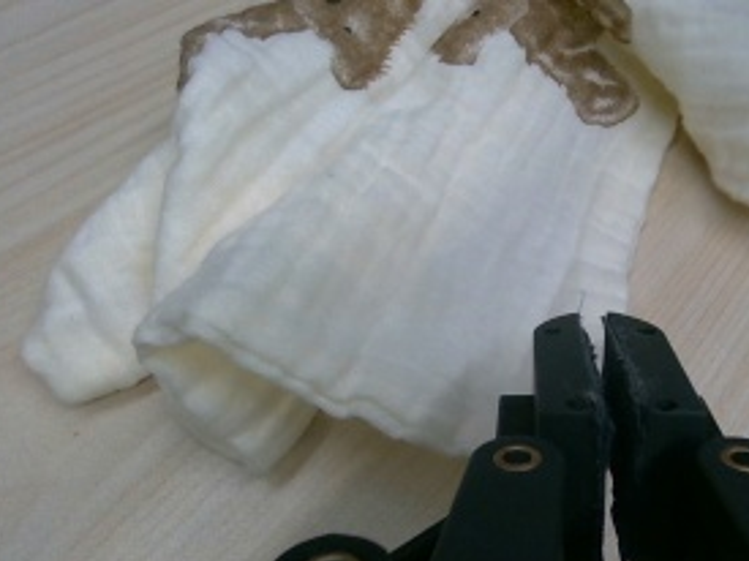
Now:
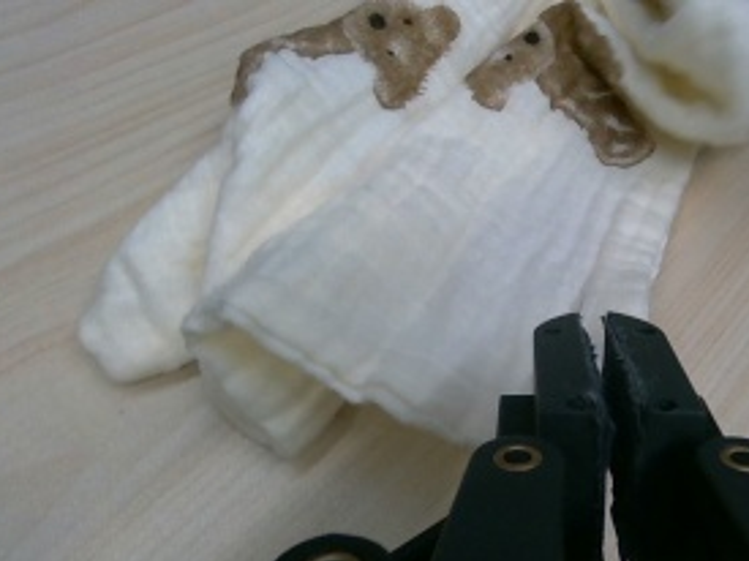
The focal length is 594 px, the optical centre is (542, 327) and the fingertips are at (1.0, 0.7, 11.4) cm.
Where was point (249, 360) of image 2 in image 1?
[211, 372]
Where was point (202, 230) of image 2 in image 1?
[150, 231]
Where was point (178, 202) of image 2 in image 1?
[123, 204]
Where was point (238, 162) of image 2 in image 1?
[182, 154]
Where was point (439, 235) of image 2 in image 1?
[409, 224]
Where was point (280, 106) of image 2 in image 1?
[225, 91]
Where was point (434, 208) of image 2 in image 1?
[401, 192]
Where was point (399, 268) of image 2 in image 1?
[369, 265]
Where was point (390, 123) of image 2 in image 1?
[353, 105]
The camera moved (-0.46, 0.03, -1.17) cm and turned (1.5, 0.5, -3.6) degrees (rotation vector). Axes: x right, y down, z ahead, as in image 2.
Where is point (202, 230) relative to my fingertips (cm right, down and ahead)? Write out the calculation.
Match in image 1: (150, 231)
Lens distortion: small
Corrected for the turn = (150, 231) rotated by (-1.5, -0.5, 3.6) degrees = (151, 222)
Shift in x = 151 - 202 = -51 px
Pixels from centre = 151 - 542 = -391 px
Depth = (focal length × move right - pixels from centre × move ahead) / shift = (594 × (-0.46) - (-391) × (-1.17)) / (-51) = (-273.24 - 457.47) / (-51) = -730.71 / (-51) = 14.3 cm
Right of the camera = (x - centre x) × depth / focal length = (202 - 542) × 14.3 / 594 = -8.2 cm
Down from the camera = (y - centre y) × depth / focal length = (230 - 327) × 14.3 / 594 = -2.3 cm
Offset = (right, down, depth) - fingertips = (-8.2, -2.3, 14.3) - (1.0, 0.7, 11.4) = (-9.2, -3.0, 2.9) cm
Between the fingers? no
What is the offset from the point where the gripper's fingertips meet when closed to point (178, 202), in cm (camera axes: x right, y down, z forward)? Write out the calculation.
Match in image 1: (123, 204)
Lens distortion: small
Corrected for the turn = (123, 204) rotated by (-1.5, -0.5, 3.6) degrees = (126, 193)
Shift in x = 126 - 178 = -52 px
Pixels from centre = 126 - 542 = -416 px
Depth = (focal length × move right - pixels from centre × move ahead) / shift = (594 × (-0.46) - (-416) × (-1.17)) / (-52) = (-273.24 - 486.72) / (-52) = -759.96 / (-52) = 14.6 cm
Right of the camera = (x - centre x) × depth / focal length = (178 - 542) × 14.6 / 594 = -8.9 cm
Down from the camera = (y - centre y) × depth / focal length = (202 - 327) × 14.6 / 594 = -3.1 cm
Offset = (right, down, depth) - fingertips = (-8.9, -3.1, 14.6) - (1.0, 0.7, 11.4) = (-9.9, -3.8, 3.2) cm
Between the fingers? no
